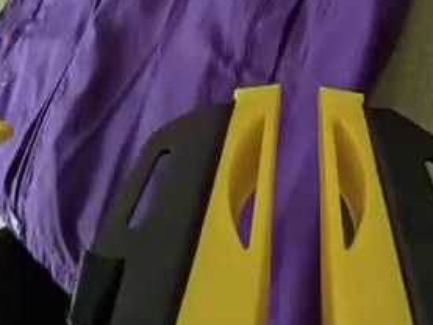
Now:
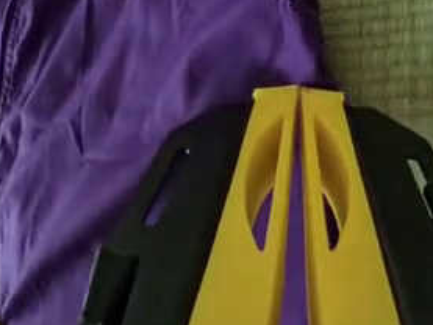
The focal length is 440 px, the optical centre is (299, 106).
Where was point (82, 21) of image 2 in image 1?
out of view
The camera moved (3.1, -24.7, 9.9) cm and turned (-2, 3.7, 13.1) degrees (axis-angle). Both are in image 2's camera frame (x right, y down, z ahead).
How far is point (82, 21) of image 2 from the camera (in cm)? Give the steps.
In image 1: out of view, so can't triangulate
Depth: about 27.5 cm
